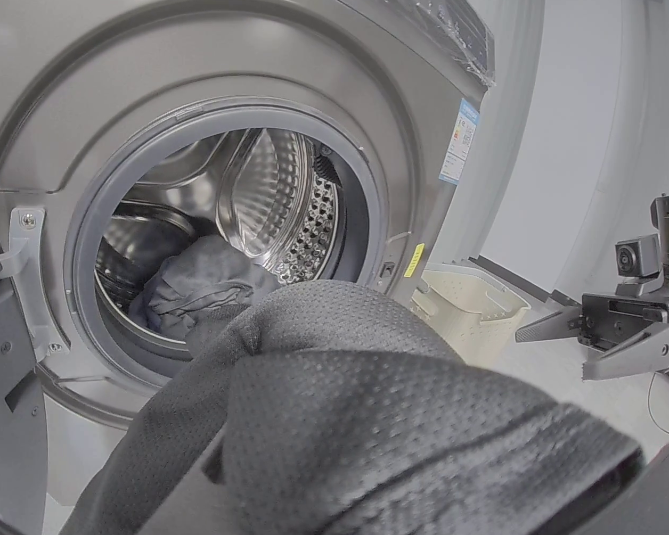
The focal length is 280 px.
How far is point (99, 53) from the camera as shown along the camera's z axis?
9.1 centimetres

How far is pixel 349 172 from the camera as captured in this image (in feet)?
0.86

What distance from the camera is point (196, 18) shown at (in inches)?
4.46

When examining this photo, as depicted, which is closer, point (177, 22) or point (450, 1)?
point (177, 22)

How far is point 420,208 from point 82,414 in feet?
1.51

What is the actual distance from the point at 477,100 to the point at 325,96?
260mm

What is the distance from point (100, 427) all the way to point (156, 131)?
311 mm

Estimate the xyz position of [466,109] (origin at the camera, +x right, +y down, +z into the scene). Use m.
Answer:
(0.183, -0.202, 0.319)

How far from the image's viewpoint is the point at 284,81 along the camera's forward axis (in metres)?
0.17

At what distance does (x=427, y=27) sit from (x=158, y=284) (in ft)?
1.57

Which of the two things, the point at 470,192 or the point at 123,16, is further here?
the point at 470,192

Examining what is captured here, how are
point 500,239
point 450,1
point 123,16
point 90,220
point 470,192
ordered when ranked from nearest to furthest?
point 123,16 < point 90,220 < point 450,1 < point 470,192 < point 500,239

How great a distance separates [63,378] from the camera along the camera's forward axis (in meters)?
0.17

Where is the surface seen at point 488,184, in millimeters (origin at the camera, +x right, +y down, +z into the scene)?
(1113, -560, 1827)

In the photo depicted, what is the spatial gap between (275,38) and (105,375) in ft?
1.07

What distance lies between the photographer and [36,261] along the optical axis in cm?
11.9

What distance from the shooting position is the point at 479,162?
5.176 ft

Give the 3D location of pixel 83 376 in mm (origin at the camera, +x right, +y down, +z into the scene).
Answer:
(-226, 112, 187)

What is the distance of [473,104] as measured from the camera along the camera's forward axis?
326 mm

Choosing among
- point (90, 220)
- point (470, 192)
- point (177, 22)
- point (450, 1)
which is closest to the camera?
point (177, 22)

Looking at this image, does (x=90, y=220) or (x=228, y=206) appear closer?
(x=90, y=220)

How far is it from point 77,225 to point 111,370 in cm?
15.0

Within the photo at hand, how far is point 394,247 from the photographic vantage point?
371 millimetres
